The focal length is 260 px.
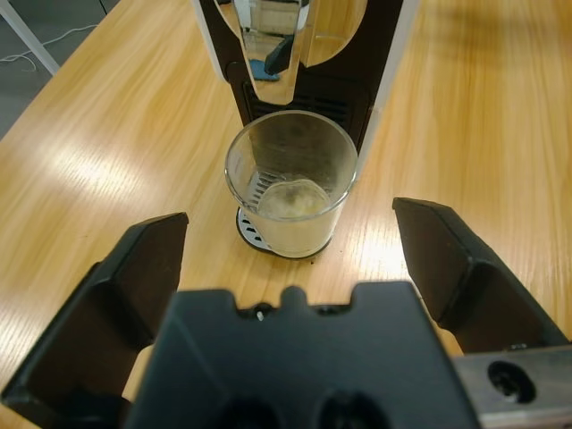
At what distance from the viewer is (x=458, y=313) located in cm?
8.4

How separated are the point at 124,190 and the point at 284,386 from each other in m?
0.293

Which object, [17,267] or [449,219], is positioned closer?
[449,219]

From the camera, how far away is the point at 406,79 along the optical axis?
309 mm

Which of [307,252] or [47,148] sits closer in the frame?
[307,252]

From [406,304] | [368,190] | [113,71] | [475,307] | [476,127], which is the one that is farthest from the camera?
[113,71]

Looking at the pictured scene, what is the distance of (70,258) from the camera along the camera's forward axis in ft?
0.809

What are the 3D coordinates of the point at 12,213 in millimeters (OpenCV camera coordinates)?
(-292, -19, 268)

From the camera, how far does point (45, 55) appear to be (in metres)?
1.147

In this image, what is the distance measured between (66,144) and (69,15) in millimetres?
2300

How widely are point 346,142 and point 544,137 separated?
0.270 m

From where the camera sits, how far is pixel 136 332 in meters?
0.084

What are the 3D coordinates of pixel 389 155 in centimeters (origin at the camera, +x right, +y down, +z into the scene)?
(9.9, -7.7, 27.1)

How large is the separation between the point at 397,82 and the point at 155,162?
0.939ft

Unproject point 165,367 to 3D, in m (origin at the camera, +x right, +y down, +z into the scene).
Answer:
(-0.022, 0.024, 0.046)

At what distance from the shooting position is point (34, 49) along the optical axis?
1.099 metres

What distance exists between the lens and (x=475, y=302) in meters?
0.079

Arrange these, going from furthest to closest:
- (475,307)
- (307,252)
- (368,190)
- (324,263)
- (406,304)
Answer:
(368,190) > (324,263) > (307,252) > (475,307) > (406,304)

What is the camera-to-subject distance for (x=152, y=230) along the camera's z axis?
0.094 meters

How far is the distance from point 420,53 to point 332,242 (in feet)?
0.894

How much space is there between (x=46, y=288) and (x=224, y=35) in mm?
263

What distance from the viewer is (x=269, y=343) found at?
1.92 inches

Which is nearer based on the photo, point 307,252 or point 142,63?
point 307,252
